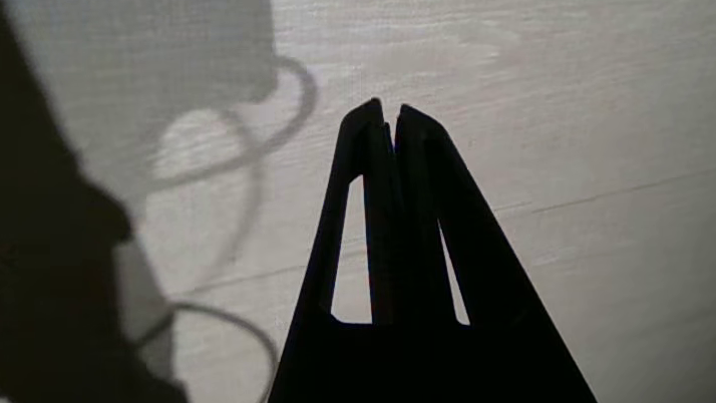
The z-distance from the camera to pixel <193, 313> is 0.397m.
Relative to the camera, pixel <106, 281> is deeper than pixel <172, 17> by 0.082m.
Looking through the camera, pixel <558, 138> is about 0.420m away.
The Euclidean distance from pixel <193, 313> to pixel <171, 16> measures 0.193m.
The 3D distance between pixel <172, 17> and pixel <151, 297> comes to 0.173m.
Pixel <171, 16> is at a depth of 0.275m.
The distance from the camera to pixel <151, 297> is 0.376m.
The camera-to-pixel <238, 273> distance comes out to 0.389m.
